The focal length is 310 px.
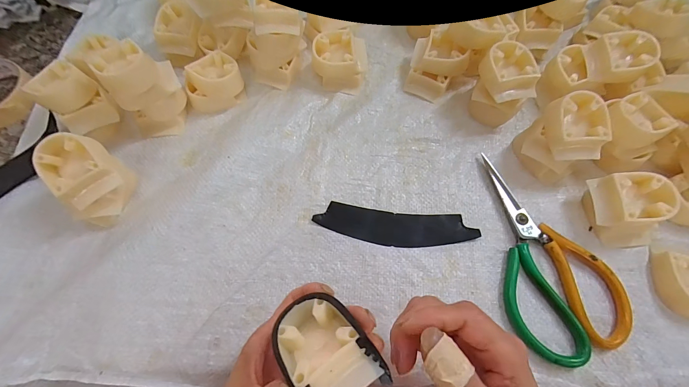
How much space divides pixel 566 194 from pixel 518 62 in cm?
14.5

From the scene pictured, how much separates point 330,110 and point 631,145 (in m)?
0.303

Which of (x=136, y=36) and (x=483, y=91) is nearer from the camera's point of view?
(x=483, y=91)

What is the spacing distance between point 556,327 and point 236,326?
27.5 cm

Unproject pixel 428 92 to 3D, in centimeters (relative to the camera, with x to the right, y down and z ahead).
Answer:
(9.8, -11.9, 36.5)

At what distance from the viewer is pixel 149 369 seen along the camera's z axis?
0.255 m

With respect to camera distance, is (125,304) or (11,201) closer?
(125,304)

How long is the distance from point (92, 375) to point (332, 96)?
346 mm

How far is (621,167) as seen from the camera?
12.22 inches

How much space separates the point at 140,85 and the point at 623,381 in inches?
19.31

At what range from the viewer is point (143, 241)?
0.918 ft

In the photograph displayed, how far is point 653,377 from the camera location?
24.9 cm

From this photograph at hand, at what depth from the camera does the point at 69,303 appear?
0.259 metres

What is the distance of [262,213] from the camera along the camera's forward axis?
0.309 m

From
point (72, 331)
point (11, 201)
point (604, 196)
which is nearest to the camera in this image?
point (72, 331)

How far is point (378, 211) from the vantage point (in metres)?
0.311

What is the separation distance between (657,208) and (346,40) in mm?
342

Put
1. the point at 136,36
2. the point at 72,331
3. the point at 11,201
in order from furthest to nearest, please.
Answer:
the point at 136,36 → the point at 11,201 → the point at 72,331

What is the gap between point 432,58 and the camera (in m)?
0.347

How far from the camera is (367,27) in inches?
16.29

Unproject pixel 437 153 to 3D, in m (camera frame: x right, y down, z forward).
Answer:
(0.101, -0.043, 0.337)

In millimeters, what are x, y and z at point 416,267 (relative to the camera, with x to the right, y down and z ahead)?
(67, 69, 289)

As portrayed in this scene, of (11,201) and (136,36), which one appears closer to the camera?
(11,201)
